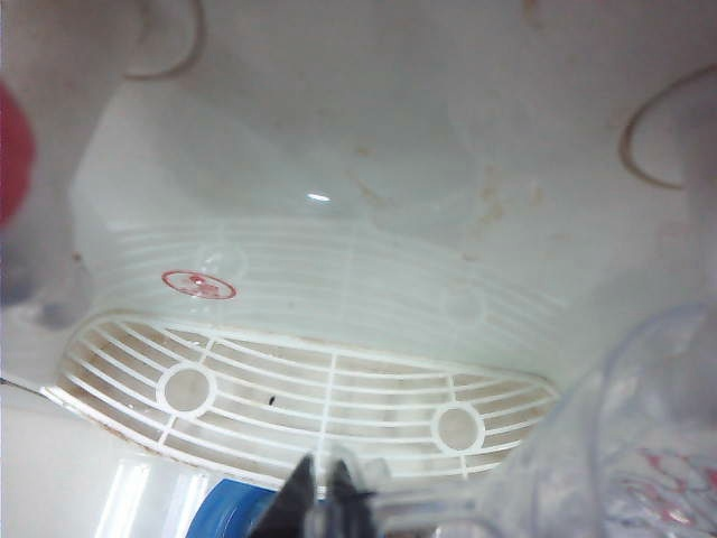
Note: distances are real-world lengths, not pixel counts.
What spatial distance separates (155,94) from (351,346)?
0.158m

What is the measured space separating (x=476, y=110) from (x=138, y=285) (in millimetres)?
151

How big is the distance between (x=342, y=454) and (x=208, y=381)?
0.065 m

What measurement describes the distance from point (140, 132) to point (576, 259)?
0.106m

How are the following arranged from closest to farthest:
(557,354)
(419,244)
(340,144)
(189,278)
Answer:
(340,144)
(419,244)
(189,278)
(557,354)

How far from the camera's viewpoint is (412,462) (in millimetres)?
222

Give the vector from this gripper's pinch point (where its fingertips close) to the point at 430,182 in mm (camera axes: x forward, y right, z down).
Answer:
(12, 22, -57)

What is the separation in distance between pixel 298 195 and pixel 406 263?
4.1 cm

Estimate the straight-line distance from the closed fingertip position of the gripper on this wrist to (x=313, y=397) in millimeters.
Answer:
132

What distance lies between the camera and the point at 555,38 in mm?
72

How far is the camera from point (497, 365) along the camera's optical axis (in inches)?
9.17

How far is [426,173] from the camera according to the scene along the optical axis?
0.342 feet

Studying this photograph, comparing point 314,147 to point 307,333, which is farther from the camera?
point 307,333

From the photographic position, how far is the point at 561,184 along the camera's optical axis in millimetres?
102

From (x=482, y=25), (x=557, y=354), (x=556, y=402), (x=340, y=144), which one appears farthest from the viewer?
(x=556, y=402)

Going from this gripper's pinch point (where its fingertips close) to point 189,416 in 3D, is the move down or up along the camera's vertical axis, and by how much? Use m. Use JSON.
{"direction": "down", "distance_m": 0.023}

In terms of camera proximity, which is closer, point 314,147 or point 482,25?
point 482,25

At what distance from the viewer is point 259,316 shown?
0.689 ft

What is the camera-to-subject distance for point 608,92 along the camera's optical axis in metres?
0.079

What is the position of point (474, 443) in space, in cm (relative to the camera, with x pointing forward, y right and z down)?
(22.6, 4.7, 7.7)

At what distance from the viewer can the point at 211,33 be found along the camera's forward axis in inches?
3.07

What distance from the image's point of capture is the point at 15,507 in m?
0.612

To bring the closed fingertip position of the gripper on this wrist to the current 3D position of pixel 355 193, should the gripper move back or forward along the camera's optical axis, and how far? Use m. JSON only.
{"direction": "forward", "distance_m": 0.019}

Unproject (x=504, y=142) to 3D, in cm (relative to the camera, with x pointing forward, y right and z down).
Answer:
(9.3, 2.5, -2.3)

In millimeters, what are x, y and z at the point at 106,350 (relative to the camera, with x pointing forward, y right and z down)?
(221, -113, 35)

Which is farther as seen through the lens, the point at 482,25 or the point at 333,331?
the point at 333,331
